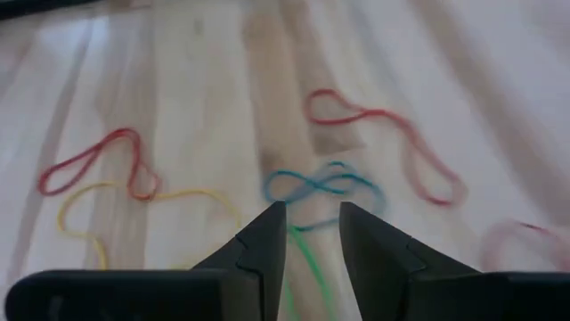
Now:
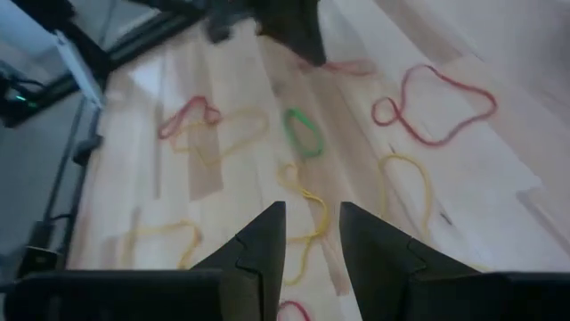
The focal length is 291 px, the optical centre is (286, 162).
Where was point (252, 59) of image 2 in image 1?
[234, 88]
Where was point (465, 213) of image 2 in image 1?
out of view
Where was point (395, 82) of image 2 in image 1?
[474, 233]
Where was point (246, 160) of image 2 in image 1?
hidden
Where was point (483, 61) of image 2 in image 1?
out of view
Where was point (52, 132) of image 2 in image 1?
out of view
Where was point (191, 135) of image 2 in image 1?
[100, 207]
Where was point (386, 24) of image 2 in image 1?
[459, 108]
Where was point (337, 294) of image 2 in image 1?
out of view
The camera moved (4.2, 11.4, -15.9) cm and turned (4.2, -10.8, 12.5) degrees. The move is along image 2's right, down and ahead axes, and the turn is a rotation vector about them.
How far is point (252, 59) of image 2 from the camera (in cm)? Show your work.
In image 1: (234, 88)
Lens distortion: small
Corrected for the turn = (234, 88) rotated by (-4.2, 10.8, -12.5) degrees = (277, 118)
Parallax in y = 118 − 59 = 59 px
Pixels from centre = 118 − 162 = -44 px
Depth = (focal length × move down − pixels from centre × move ahead) ÷ parallax = (291 × 11.4 − (-44) × (-15.9)) ÷ 59 = (3317.4 − 699.6) ÷ 59 = 2617.8 ÷ 59 = 44.4 cm
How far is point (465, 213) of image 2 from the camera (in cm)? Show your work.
In image 1: out of view, so can't triangulate
Depth by eye ≈ 22.4 cm
